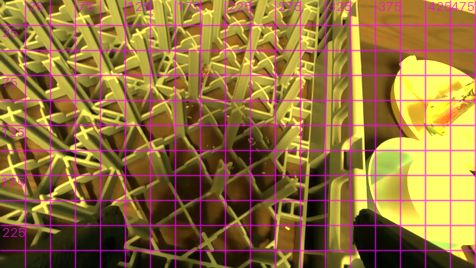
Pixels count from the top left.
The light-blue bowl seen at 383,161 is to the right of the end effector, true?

yes

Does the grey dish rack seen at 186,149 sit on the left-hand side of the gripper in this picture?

yes

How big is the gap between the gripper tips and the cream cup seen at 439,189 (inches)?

7.9

